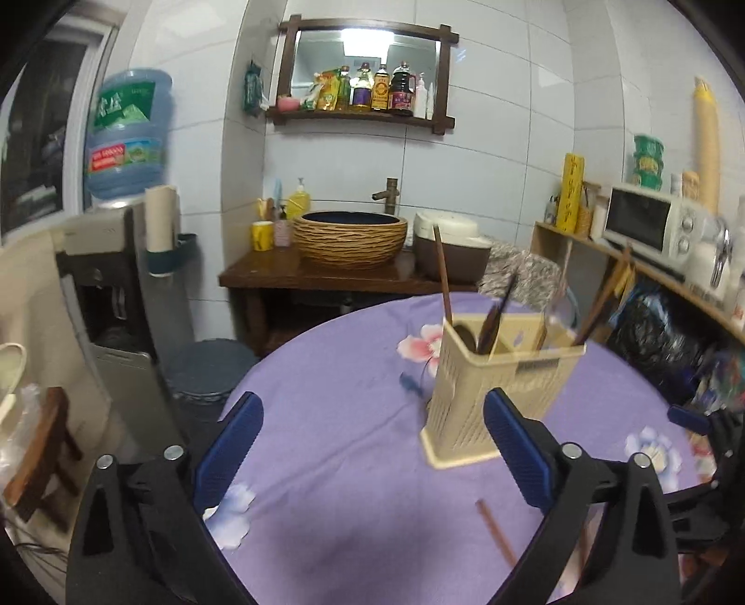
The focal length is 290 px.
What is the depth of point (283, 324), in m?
1.072
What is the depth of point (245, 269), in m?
0.833
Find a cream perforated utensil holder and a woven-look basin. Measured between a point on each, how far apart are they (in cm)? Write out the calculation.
Cream perforated utensil holder: pixel (456, 438), depth ~ 26.0 cm
Woven-look basin: pixel (353, 240), depth ~ 79.3 cm
Gap across the image ~ 35.9 cm
Depth gap = 79.3 - 26.0 = 53.3 cm
Straight-line distance = sqrt(gap across the image**2 + depth gap**2) = sqrt(35.9**2 + 53.3**2) = 64.3 cm
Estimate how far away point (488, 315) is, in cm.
26.5
